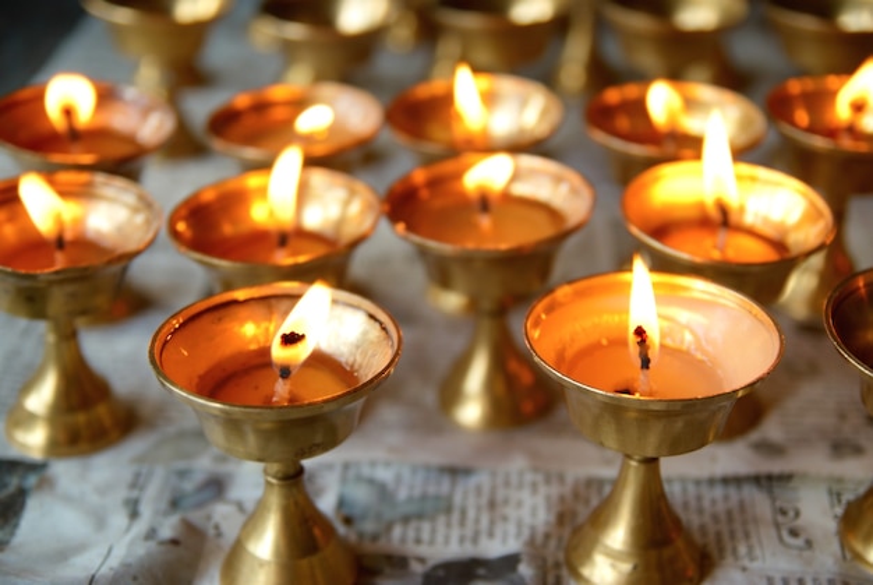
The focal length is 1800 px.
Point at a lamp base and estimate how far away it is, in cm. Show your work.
Position in the image: (492, 381)
Edges: (480, 313), (502, 427)
Apparent size = √((502 − 480)² + (427 − 313)²) = 116 px
Physical size ≈ 3.4 cm
Distance = focal length × physical size ÷ apparent size = 1800 × 3.4 ÷ 116 = 52.8 cm
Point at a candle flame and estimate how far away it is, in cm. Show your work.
Position in the image: (643, 314)
Edges: (638, 254), (646, 367)
Apparent size = √((646 − 638)² + (367 − 254)²) = 113 px
Physical size ≈ 2.7 cm
Distance = focal length × physical size ÷ apparent size = 1800 × 2.7 ÷ 113 = 43.0 cm
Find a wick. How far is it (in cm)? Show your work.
Position in the image: (643, 359)
Edges: (640, 326), (646, 394)
Apparent size = √((646 − 640)² + (394 − 326)²) = 68 px
Physical size ≈ 1.6 cm
Distance = focal length × physical size ÷ apparent size = 1800 × 1.6 ÷ 68 = 42.4 cm
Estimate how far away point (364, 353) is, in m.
0.430
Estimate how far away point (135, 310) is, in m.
0.569
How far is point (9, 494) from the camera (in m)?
0.480
